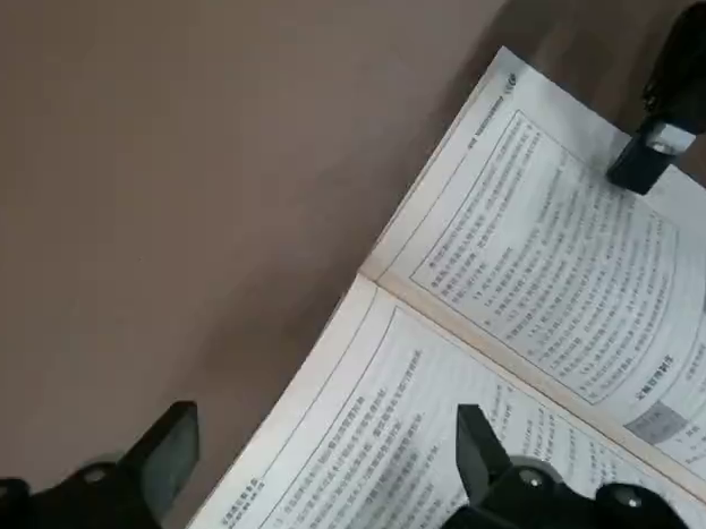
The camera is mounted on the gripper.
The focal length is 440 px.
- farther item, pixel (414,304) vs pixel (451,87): Pixel (451,87)
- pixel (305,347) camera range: 224 mm
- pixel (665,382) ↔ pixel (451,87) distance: 198 mm
